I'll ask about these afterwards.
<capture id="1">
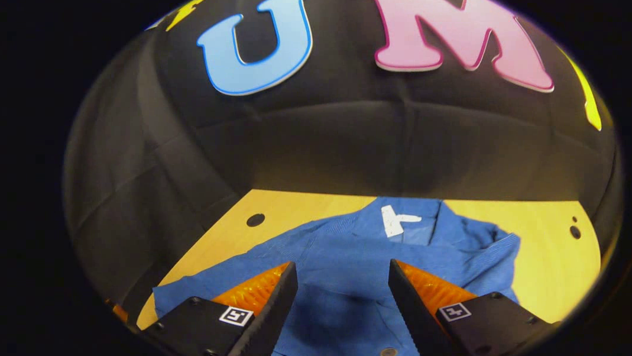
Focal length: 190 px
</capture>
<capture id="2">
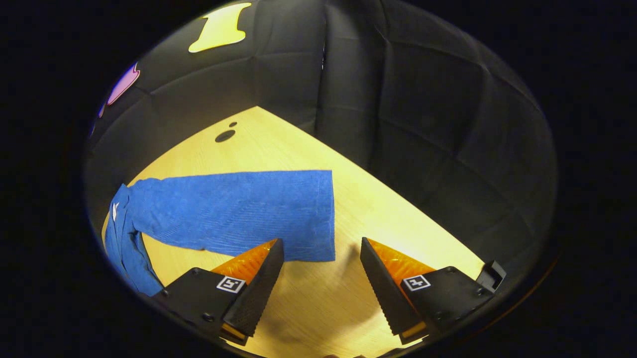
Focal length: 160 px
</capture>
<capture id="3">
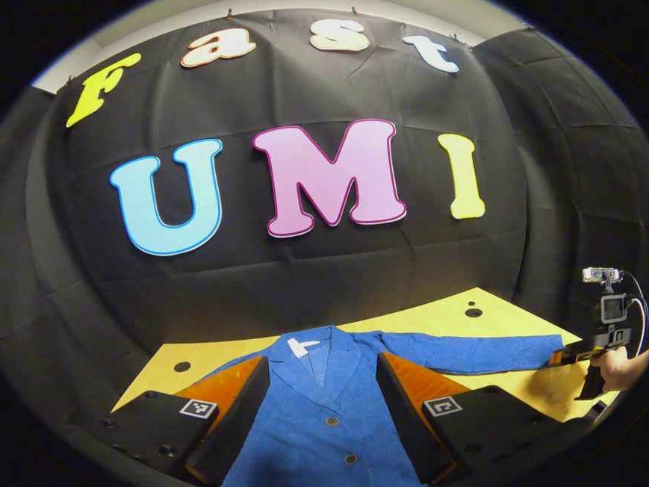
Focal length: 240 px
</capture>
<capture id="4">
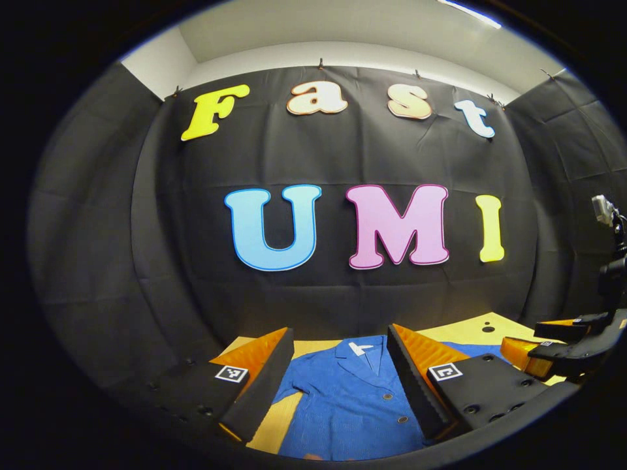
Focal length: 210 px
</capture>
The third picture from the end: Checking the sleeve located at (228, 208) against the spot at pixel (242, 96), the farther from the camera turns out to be the spot at pixel (242, 96).
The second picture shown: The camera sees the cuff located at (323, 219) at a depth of 6.6 in.
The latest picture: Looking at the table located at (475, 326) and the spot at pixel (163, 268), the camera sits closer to the table located at (475, 326).
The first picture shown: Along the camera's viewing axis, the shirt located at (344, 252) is 11.8 in out.
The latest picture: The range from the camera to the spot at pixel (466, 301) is 23.8 in.
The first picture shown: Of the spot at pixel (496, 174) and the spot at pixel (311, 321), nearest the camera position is the spot at pixel (311, 321).
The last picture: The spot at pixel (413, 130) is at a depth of 24.3 in.
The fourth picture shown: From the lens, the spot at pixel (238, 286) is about 27.5 in away.
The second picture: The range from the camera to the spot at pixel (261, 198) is 7.5 in.
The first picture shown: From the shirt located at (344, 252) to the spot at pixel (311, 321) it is 5.8 in.
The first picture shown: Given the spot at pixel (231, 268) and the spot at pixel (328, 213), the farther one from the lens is the spot at pixel (328, 213).
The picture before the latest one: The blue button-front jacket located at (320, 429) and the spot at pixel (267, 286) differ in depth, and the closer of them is the blue button-front jacket located at (320, 429).
